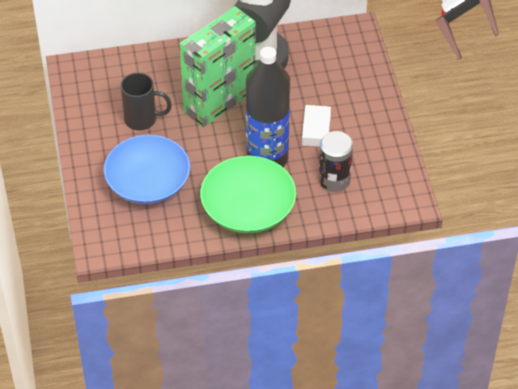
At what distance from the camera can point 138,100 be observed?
3209mm

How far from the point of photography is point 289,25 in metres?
3.48

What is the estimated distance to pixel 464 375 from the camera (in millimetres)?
2957

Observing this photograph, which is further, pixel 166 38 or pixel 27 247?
pixel 27 247

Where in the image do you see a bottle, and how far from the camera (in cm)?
(268,109), 306.0 cm

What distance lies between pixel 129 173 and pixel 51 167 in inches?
43.07

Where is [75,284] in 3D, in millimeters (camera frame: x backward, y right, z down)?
(-4012, -473, 233)

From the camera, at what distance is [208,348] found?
2719 millimetres

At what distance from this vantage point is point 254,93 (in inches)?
119.52

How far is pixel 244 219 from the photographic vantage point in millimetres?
3132

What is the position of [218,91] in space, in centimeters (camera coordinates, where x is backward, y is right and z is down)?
(-324.8, -8.4, -21.4)

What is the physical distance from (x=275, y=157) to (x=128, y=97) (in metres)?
0.33

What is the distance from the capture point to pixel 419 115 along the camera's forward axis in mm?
4375

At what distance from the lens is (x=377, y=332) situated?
9.125 feet

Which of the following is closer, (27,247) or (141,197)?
(141,197)

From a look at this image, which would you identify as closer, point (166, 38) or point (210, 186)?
point (210, 186)

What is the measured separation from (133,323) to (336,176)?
68.4 centimetres

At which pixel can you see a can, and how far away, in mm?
[335,161], 3098 mm

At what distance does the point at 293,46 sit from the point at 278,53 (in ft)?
0.24
